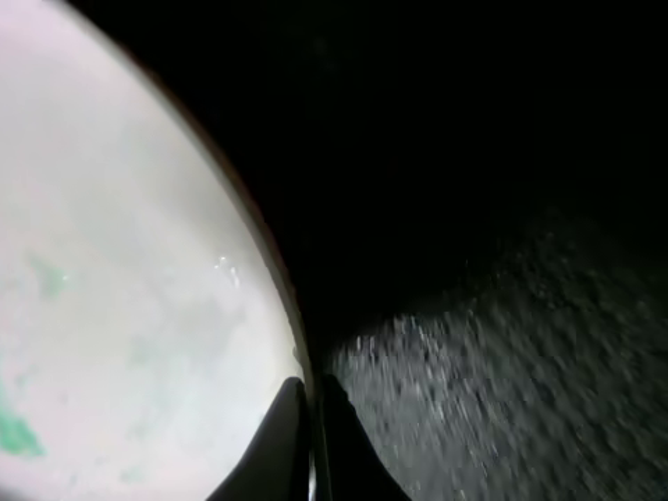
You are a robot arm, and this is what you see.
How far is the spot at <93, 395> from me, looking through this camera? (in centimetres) 12.3 cm
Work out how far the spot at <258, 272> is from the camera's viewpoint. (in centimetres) 10.0 cm
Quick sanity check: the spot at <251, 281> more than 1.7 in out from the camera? Yes
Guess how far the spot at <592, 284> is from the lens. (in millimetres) 89 mm
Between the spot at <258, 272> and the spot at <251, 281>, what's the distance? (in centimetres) 0.3 cm
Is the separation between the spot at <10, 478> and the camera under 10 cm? No
